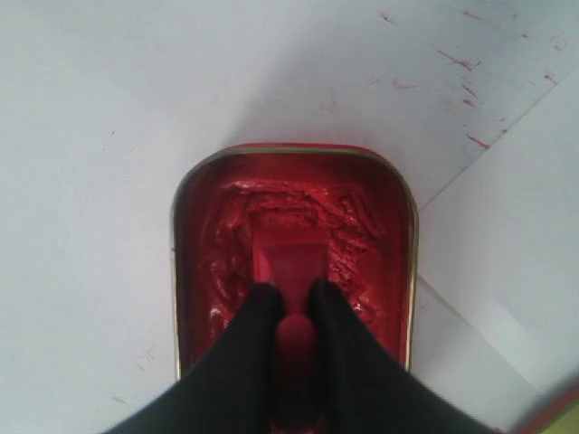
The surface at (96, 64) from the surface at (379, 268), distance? Around 130 mm.
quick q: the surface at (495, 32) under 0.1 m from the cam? nope
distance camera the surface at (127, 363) The camera is 190 mm from the surface at (127, 363).
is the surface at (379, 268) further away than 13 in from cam nope
